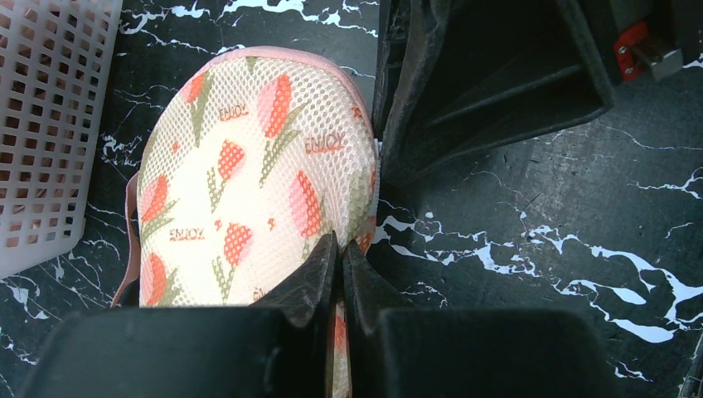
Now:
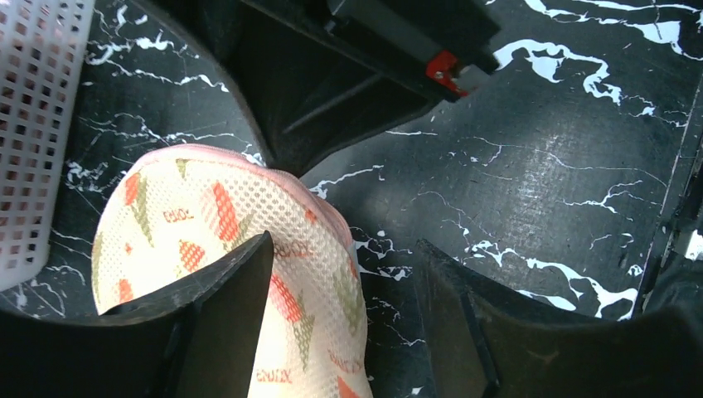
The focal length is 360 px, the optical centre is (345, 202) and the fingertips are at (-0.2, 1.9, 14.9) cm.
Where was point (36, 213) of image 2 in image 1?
[72, 186]
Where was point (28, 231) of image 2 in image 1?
[65, 204]
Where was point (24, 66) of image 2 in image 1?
[61, 33]
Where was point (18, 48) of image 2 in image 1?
[55, 13]
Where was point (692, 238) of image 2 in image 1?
out of view
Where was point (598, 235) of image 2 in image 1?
[676, 222]
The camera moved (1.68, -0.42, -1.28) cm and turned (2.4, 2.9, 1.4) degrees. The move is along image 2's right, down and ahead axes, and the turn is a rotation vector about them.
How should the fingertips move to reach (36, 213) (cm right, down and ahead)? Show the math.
Match in image 1: (72, 186)
Lens distortion: small
Corrected for the turn = (72, 186) rotated by (-2.4, -2.9, -1.4) degrees = (42, 208)
Shift in x = 42 - 36 = 6 px, too small to triangulate
Depth: about 26.2 cm
Right of the camera: about -22.9 cm
Down from the camera: about 0.8 cm
Offset = (right, down, depth) - fingertips = (-22.9, 0.8, 26.2) - (-0.2, 1.9, 14.9) = (-22.7, -1.1, 11.3) cm
Between the fingers? no
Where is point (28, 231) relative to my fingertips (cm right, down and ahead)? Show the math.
Match in image 1: (65, 204)
Lens distortion: small
Corrected for the turn = (65, 204) rotated by (-2.4, -2.9, -1.4) degrees = (34, 227)
Shift in x = 34 - 28 = 6 px, too small to triangulate
Depth: about 25.9 cm
Right of the camera: about -23.2 cm
Down from the camera: about 2.2 cm
Offset = (right, down, depth) - fingertips = (-23.2, 2.2, 25.9) - (-0.2, 1.9, 14.9) = (-23.0, 0.3, 11.0) cm
Between the fingers? no
